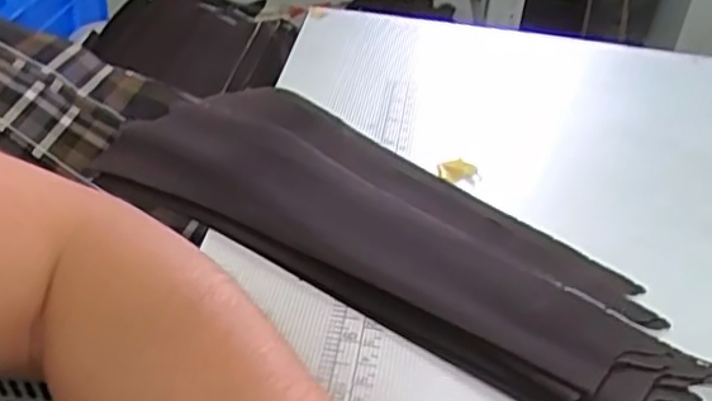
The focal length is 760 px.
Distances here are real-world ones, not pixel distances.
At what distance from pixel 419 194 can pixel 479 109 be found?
1.017 ft

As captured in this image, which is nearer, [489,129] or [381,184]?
[381,184]

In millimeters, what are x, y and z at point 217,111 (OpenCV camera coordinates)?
(-82, -52, 452)

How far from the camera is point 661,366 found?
0.31 meters

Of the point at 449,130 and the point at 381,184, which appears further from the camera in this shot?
the point at 449,130

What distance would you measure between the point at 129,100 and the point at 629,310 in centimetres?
38.4

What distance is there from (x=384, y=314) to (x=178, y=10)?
0.55 meters

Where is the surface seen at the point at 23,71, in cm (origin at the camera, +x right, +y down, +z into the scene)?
(-22.6, -8.8, 52.6)

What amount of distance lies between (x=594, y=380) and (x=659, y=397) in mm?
28

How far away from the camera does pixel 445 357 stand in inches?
11.85

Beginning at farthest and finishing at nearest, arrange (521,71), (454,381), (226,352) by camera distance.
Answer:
(521,71) → (454,381) → (226,352)

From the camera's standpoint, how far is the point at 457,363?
0.981 feet

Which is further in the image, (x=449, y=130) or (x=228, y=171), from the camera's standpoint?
(x=449, y=130)

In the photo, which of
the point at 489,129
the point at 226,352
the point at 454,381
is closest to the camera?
the point at 226,352

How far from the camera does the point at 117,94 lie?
562 mm

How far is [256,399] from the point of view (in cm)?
21.7

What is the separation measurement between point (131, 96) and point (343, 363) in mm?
334

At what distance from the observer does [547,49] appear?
57.4cm

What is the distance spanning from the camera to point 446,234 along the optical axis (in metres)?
0.35

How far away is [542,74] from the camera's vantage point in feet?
1.95

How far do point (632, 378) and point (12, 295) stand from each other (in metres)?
0.23

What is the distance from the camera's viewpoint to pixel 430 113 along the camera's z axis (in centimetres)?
70.9

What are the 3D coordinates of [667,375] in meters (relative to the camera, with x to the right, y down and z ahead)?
(0.126, 0.071, 0.302)
